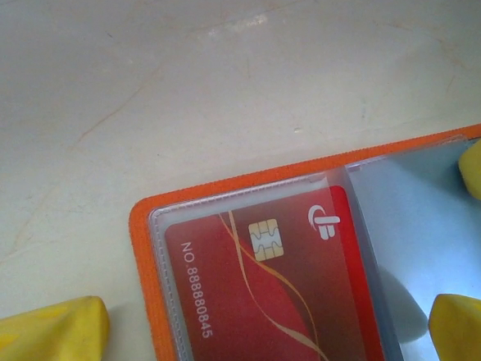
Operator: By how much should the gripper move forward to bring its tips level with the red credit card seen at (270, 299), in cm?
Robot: 0.8 cm
